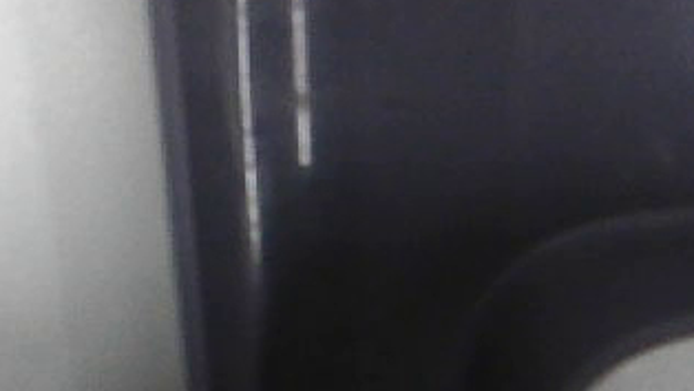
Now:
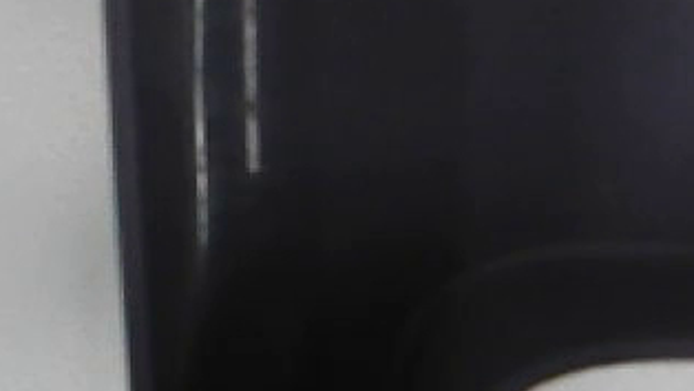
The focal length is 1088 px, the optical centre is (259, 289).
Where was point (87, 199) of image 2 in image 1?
out of view
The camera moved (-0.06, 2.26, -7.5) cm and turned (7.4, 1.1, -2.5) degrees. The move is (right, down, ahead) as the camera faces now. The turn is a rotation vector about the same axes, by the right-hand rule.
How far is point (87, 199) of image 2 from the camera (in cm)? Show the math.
In image 1: out of view, so can't triangulate
Depth ≈ 18.6 cm
